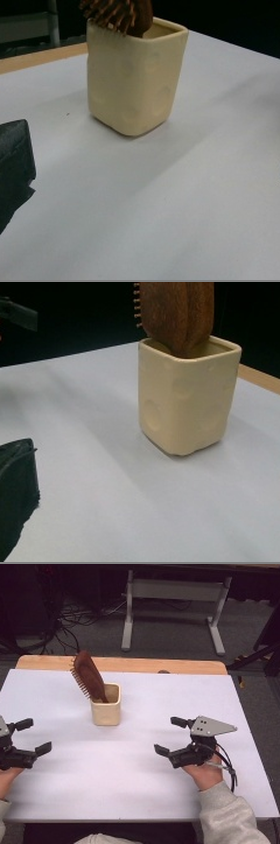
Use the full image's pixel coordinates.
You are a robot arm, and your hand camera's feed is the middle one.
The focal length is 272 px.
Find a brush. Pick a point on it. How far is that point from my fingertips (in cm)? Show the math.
Where the fingertips would meet: at (160, 447), depth ≈ 11.2 cm
Brush: at (177, 313), depth ≈ 25.3 cm
Forward = object depth - fingertip depth = 25.3 - 11.2 = 14.1 cm
Right of the fingertips ≈ 2.7 cm
Down from the fingertips ≈ -11.7 cm
Distance = √(forward² + right² + down²) = √(14.1² + 2.7² + (-11.7)²) = 18.5 cm
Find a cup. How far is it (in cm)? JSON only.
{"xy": [187, 394], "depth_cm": 24.4}
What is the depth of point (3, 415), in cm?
37.2
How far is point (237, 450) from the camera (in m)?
0.303
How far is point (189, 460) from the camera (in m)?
0.289
